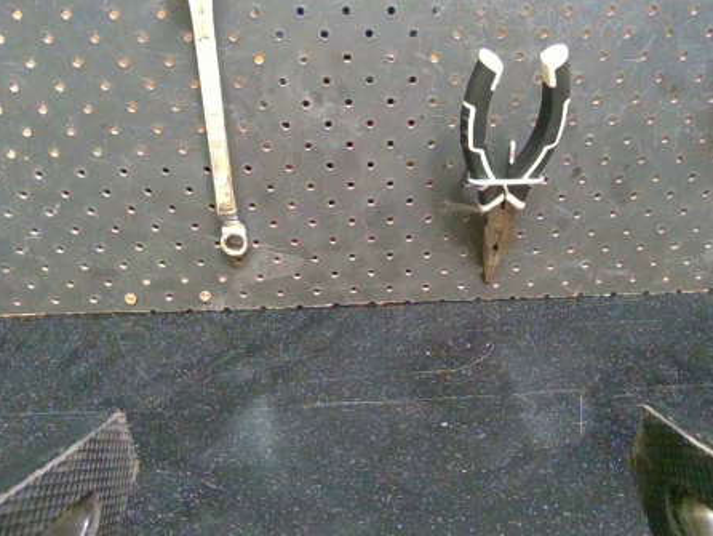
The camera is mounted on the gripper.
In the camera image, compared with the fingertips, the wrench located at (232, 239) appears higher.
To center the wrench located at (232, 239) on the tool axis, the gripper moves 10.8 centimetres left and 7.5 centimetres down.
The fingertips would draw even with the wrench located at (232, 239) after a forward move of 23.8 centimetres.
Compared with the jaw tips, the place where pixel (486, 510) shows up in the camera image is lower.
